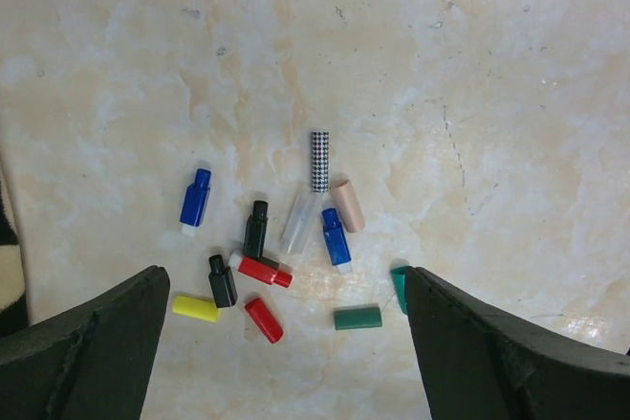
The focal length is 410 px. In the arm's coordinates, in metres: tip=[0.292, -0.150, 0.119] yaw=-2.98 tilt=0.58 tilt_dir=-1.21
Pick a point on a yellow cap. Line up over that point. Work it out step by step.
Yellow cap: pixel (195, 307)
Spot straight below the gripper: (308, 205)
Error right in the picture ≈ -0.072 m
Error up in the picture ≈ -0.069 m
Picture right, in the arm's axes = (cos(yaw), sin(yaw)) = (cos(-2.98), sin(-2.98)) = (-0.987, -0.161)
Picture up, in the arm's axes = (-sin(yaw), cos(yaw)) = (0.161, -0.987)
Move = error right · picture right + error up · picture up = -0.072 · (-0.987, -0.161) + (-0.069) · (0.161, -0.987) = (0.060, 0.080) m
Target = tip + move = (0.292, -0.150) + (0.060, 0.080) = (0.352, -0.070) m
Distance to move = √(0.060² + 0.080²) = 0.100 m
Lined up before the move (within 0.02 m)? 0.100 ≥ 0.02, so no
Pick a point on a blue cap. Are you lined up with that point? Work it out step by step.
Blue cap: pixel (195, 202)
Spot straight below the gripper: (308, 205)
Error right in the picture ≈ -0.065 m
Error up in the picture ≈ 0.003 m
Picture right, in the arm's axes = (cos(yaw), sin(yaw)) = (cos(-2.98), sin(-2.98)) = (-0.987, -0.161)
Picture up, in the arm's axes = (-sin(yaw), cos(yaw)) = (0.161, -0.987)
Move = error right · picture right + error up · picture up = -0.065 · (-0.987, -0.161) + 0.003 · (0.161, -0.987) = (0.065, 0.008) m
Target = tip + move = (0.292, -0.150) + (0.065, 0.008) = (0.357, -0.142) m
Distance to move = √(0.065² + 0.008²) = 0.065 m
Lined up (within 0.02 m)? 0.065 ≥ 0.02, so no
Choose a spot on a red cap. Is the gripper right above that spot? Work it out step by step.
Red cap: pixel (259, 312)
Spot straight below the gripper: (308, 205)
Error right in the picture ≈ -0.029 m
Error up in the picture ≈ -0.071 m
Picture right, in the arm's axes = (cos(yaw), sin(yaw)) = (cos(-2.98), sin(-2.98)) = (-0.987, -0.161)
Picture up, in the arm's axes = (-sin(yaw), cos(yaw)) = (0.161, -0.987)
Move = error right · picture right + error up · picture up = -0.029 · (-0.987, -0.161) + (-0.071) · (0.161, -0.987) = (0.017, 0.075) m
Target = tip + move = (0.292, -0.150) + (0.017, 0.075) = (0.309, -0.075) m
Distance to move = √(0.017² + 0.075²) = 0.077 m
Lined up (within 0.02 m)? 0.077 ≥ 0.02, so no
